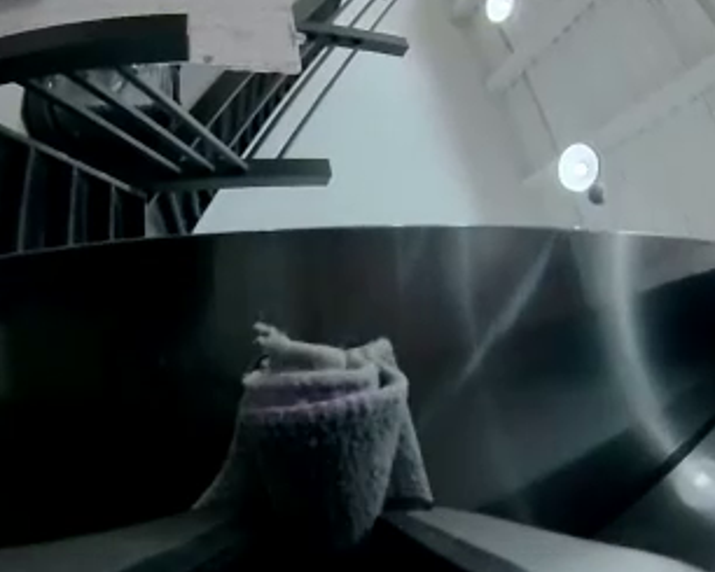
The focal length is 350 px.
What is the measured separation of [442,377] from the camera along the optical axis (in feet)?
0.564

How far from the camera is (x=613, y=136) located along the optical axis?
346.2 centimetres

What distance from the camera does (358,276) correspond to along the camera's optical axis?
169 millimetres

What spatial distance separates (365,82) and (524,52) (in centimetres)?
233.4

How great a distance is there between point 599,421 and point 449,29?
6.449m

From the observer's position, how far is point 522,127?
15.512 ft

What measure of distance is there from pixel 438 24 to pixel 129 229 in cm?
545.9

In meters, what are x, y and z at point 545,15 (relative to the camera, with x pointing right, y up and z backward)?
(2.506, 3.580, -3.764)

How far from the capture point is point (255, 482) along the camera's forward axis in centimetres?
8.7

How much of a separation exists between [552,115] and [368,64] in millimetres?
2530

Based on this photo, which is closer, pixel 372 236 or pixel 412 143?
pixel 372 236

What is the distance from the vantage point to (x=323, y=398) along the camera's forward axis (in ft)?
0.266

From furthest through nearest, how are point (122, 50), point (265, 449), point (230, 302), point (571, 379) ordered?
point (122, 50), point (571, 379), point (230, 302), point (265, 449)

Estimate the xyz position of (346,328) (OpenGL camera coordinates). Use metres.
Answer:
(-0.005, -0.020, -0.162)

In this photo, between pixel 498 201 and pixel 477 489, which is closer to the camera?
pixel 477 489

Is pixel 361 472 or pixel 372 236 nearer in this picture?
pixel 361 472

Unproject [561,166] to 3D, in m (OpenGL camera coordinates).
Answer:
(2.161, 1.275, -3.401)

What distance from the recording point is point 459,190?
4.282 meters

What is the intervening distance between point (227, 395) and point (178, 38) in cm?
151.2

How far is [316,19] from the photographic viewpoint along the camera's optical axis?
3022mm

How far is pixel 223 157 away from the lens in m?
2.060

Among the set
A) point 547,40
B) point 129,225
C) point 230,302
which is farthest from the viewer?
point 547,40

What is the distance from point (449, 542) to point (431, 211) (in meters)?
4.183
